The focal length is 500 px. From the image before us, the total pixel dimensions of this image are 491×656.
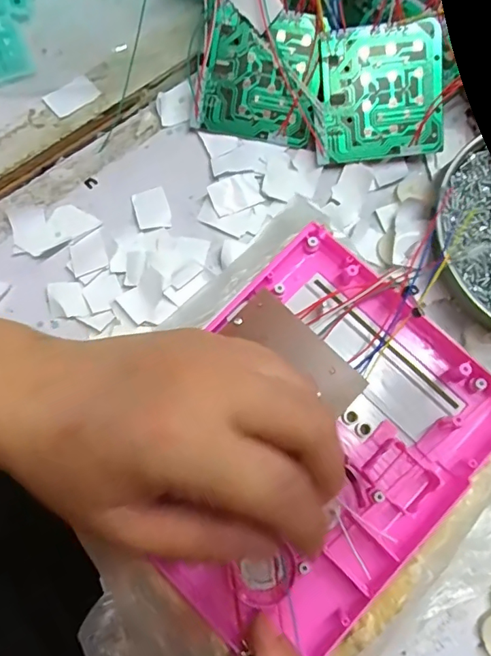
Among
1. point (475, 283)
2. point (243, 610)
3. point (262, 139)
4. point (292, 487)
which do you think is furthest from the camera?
point (262, 139)

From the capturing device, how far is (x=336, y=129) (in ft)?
0.983

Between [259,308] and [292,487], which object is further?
[259,308]

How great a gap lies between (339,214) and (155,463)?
19.9 cm

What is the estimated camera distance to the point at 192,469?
156mm

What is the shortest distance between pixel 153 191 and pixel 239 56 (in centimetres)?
9.6

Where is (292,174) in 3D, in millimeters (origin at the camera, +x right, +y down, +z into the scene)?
(29, -94, 308)

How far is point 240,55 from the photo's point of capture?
0.301 m

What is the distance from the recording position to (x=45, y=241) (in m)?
0.298

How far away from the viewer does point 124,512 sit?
0.172 m

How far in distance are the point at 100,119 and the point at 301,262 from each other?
16.5 centimetres

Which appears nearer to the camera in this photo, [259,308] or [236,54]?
[259,308]

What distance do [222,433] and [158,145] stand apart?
22.2 cm

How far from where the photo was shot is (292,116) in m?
0.307

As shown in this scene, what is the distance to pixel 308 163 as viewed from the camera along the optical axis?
1.014ft

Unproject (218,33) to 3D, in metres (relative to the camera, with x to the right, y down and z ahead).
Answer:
(-0.016, -0.174, 0.297)

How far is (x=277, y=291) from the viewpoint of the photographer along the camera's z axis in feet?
0.794

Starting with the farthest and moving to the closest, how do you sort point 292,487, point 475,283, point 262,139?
point 262,139, point 475,283, point 292,487

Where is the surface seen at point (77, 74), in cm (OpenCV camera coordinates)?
(-10.6, -15.9, 31.5)

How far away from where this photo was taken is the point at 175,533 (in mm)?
178

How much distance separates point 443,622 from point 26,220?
314mm

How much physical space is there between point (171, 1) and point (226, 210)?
157mm

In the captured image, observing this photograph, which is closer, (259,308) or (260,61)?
(259,308)
